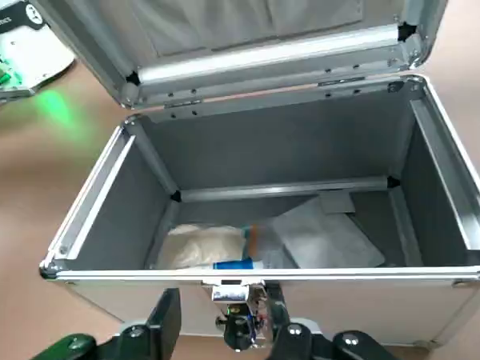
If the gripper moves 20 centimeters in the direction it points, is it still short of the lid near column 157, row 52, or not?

No.

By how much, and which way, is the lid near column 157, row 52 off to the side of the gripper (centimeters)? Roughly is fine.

Best guess: 6 centimeters to the left.

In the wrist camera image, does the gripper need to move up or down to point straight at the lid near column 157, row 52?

Looks like up.

